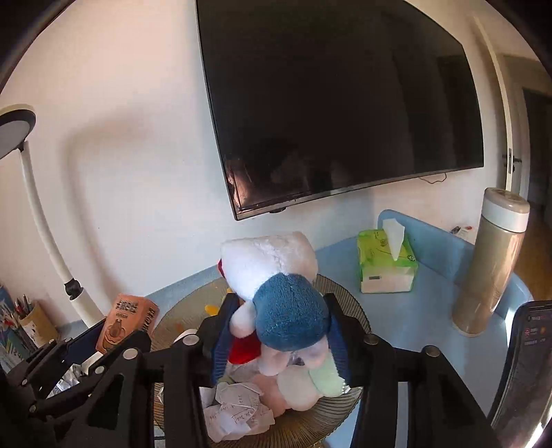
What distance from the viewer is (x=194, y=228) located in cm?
37.7

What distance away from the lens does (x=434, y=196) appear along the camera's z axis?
0.579 meters

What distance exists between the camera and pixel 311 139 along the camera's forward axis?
27.8 centimetres

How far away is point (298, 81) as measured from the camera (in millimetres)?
235

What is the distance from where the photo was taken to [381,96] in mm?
283

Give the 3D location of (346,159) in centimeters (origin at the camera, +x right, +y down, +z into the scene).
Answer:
(10.9, -13.6, 30.9)

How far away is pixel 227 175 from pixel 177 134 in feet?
0.483

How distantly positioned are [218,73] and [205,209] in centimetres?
23.8

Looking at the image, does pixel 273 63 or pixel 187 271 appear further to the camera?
pixel 187 271

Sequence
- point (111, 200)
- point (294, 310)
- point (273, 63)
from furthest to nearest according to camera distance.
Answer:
point (111, 200), point (273, 63), point (294, 310)

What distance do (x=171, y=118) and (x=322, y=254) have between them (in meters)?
0.415

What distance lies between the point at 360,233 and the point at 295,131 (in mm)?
252

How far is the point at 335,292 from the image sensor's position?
0.848 ft

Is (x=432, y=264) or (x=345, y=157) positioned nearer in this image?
(x=345, y=157)

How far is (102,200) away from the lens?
28.8 cm

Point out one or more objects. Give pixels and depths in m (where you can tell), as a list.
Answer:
- phone (521, 372)
- pen holder (31, 321)
- thermos (490, 262)
- tissue box (386, 265): 0.306 m

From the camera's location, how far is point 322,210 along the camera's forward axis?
455mm

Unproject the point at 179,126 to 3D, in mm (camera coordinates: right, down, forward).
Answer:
(-169, -203, 294)
